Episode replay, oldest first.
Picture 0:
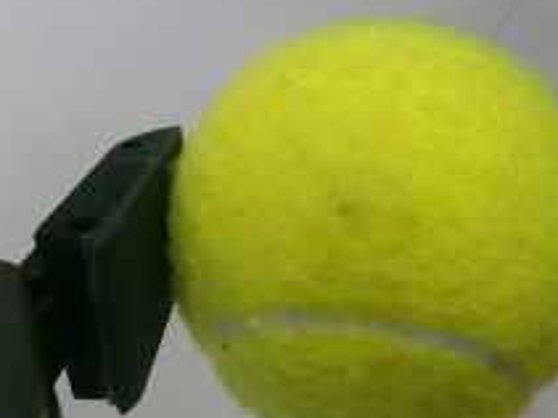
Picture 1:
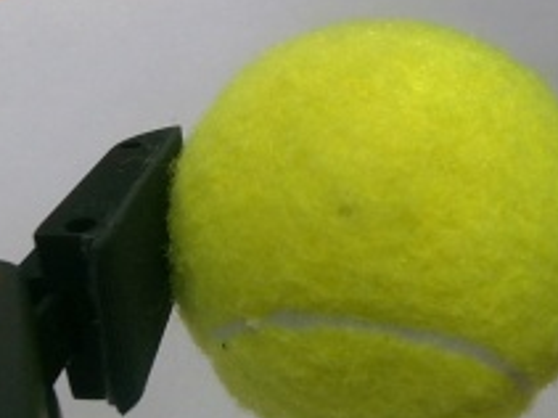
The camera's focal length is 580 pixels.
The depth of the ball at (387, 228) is 2 inches.
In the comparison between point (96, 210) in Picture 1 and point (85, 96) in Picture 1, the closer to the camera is point (96, 210) in Picture 1.
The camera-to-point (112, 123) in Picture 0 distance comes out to 9 inches.
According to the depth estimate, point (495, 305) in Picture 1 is 2 inches from the camera.
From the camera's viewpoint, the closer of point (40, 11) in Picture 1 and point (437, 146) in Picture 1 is point (437, 146) in Picture 1.
